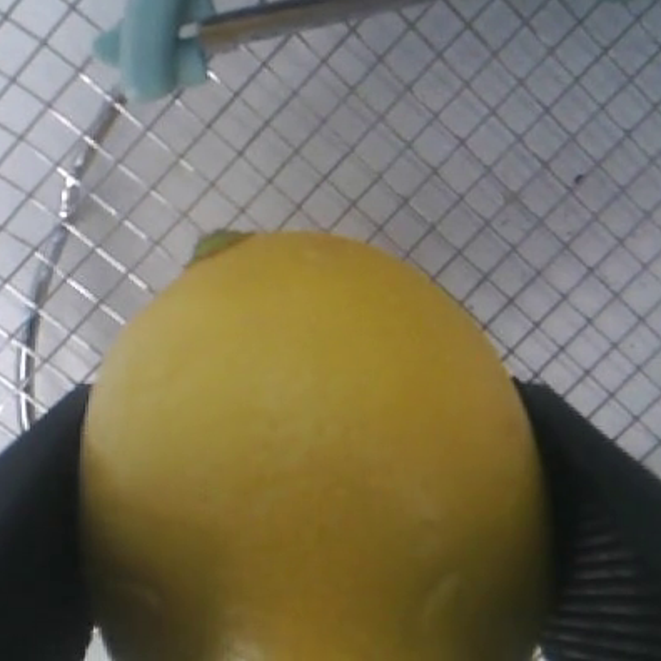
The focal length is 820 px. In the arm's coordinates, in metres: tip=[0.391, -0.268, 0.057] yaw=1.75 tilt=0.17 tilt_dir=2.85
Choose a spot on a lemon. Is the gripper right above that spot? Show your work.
Lemon: pixel (311, 444)
Where the gripper would land: (312, 441)
Offset right in the image ≈ -0.004 m
Offset up in the image ≈ 0.018 m
Image right, in the arm's axes = (cos(yaw), sin(yaw)) = (cos(1.75), sin(1.75)) = (-0.178, 0.984)
Image up, in the arm's axes = (-sin(yaw), cos(yaw)) = (-0.984, -0.178)
Move = offset right × image right + offset up × image up = -0.004 × (-0.178, 0.984) + 0.018 × (-0.984, -0.178) = (-0.017, -0.007) m
Target = tip + move = (0.391, -0.268) + (-0.017, -0.007) = (0.374, -0.275) m
Length of the move = √((-0.017)² + (-0.007)²) = 0.018 m
Lined up (within 0.02 m)? 0.018 < 0.02, so yes
